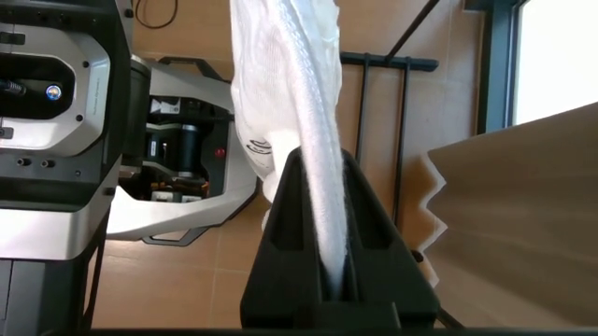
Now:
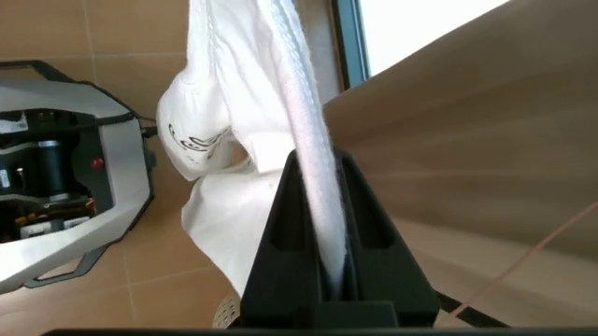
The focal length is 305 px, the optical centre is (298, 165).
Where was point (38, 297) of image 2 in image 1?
[150, 253]
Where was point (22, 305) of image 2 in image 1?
[137, 255]
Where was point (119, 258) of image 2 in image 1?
[214, 241]
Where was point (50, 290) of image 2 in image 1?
[159, 251]
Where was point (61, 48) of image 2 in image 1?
[220, 52]
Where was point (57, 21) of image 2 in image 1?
[223, 30]
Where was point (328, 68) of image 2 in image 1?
[462, 107]
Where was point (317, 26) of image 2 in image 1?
[460, 61]
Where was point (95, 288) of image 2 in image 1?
[189, 261]
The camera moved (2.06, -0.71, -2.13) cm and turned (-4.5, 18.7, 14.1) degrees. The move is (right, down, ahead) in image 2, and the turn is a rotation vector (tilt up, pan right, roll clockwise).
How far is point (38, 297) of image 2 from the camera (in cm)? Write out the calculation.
Match in image 1: (150, 253)
Lens distortion: small
With the camera's turn undone = (150, 253) rotated by (4.5, -18.7, -14.1) degrees = (38, 299)
Shift in y = 299 − 297 = 2 px, too small to triangulate
Depth by eye ≈ 98.2 cm
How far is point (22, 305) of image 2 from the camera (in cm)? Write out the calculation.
Match in image 1: (137, 255)
Lens distortion: small
With the camera's turn undone = (137, 255) rotated by (4.5, -18.7, -14.1) degrees = (20, 308)
Shift in y = 308 − 305 = 3 px, too small to triangulate
Depth by eye ≈ 96.8 cm
